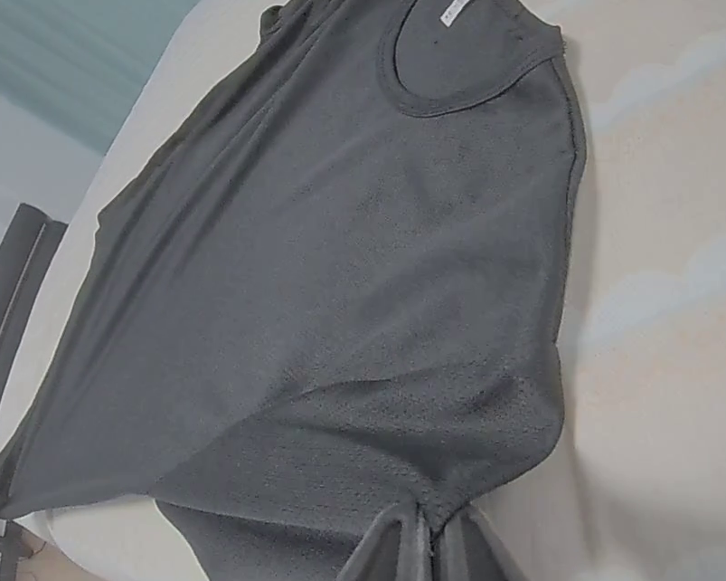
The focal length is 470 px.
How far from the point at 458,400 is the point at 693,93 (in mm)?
128

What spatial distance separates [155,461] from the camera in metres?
0.243

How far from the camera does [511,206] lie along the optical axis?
0.148m

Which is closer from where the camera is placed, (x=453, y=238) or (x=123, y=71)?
(x=453, y=238)

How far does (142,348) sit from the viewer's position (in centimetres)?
31.9

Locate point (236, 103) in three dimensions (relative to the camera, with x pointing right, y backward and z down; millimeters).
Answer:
(-117, -401, -166)

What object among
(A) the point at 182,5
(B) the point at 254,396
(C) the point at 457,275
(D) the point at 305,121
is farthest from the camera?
(A) the point at 182,5

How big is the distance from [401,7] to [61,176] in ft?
8.433

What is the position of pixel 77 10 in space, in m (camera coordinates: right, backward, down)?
(-1.221, -1.610, -1.131)

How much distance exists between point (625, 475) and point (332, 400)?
0.321ft

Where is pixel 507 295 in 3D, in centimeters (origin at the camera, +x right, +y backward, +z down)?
(4.3, -13.5, 0.2)

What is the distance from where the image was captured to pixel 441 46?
21.8 centimetres

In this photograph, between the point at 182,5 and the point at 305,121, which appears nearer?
the point at 305,121

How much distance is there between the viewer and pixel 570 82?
157 mm

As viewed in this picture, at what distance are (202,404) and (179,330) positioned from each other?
7.0 cm

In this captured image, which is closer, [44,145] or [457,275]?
[457,275]

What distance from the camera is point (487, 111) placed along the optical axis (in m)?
0.176

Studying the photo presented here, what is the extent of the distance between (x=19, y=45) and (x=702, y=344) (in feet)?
8.609

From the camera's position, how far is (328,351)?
181mm

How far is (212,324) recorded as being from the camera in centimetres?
25.9

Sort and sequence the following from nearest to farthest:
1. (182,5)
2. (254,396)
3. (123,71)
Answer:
(254,396) → (182,5) → (123,71)

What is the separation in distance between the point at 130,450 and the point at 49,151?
2.572 meters

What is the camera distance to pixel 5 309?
188.8cm
